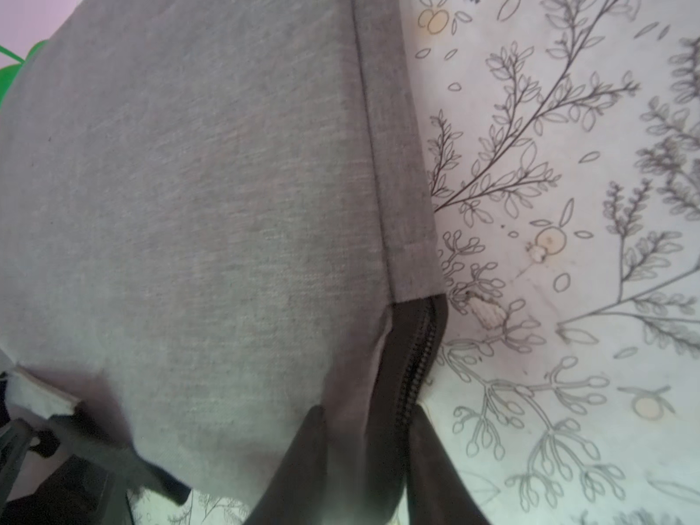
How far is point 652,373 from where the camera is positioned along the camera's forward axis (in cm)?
8.5

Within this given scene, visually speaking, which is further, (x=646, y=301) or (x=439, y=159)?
(x=439, y=159)

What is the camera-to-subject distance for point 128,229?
0.144m

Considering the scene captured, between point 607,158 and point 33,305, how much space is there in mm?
302

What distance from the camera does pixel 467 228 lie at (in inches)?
4.45

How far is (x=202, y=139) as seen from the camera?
0.122m

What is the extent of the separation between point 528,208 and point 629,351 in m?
0.052

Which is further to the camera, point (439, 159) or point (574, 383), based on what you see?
point (439, 159)

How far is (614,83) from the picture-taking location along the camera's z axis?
90 mm

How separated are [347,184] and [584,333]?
0.092 metres

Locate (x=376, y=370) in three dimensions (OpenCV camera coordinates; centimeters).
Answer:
(0.9, 3.5, 10.1)

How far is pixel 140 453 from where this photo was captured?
149mm

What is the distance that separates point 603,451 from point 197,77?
198 millimetres

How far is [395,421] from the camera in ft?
0.289

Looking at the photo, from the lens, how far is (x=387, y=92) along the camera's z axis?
0.346ft

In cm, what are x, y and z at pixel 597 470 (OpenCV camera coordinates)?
(8.1, 6.3, 9.2)

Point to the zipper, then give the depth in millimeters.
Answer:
(416, 359), 94 millimeters
